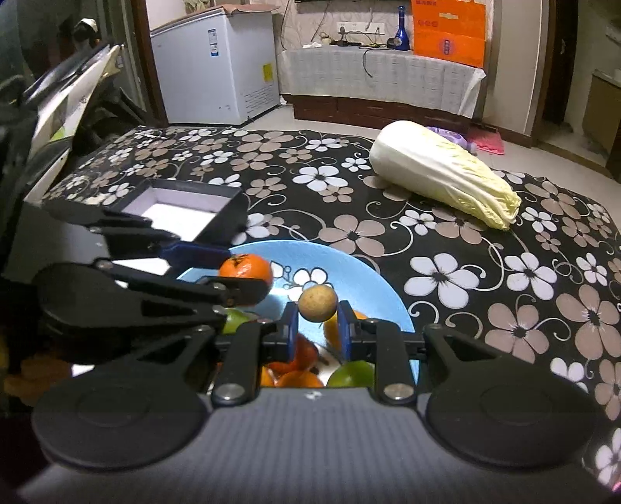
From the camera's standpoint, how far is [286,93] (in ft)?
7.116

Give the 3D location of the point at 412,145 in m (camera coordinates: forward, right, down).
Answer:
(0.321, 0.117, -0.112)

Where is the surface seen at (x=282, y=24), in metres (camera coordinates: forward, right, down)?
(1.795, -0.254, -1.683)

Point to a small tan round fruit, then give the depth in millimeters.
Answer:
(317,302), 138 millimeters

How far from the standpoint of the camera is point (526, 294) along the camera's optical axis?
230 millimetres

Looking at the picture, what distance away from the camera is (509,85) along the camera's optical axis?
1.410 meters

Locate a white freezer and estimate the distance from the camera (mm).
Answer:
(217,66), 1587 mm

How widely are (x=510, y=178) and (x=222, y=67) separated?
71.82 inches

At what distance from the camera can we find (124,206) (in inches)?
13.16

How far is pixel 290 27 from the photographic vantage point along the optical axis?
1799mm

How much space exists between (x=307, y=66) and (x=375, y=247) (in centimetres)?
170.0

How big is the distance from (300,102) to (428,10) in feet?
3.485

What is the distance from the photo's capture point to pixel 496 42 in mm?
1257

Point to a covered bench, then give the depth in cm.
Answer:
[380,81], 148.5 cm

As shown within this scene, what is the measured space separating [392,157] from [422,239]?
108 mm

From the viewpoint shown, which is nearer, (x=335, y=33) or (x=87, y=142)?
(x=87, y=142)

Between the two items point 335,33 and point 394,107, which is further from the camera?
point 335,33

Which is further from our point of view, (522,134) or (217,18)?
(522,134)

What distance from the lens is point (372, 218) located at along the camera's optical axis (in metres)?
0.332

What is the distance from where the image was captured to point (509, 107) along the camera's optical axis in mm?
1513
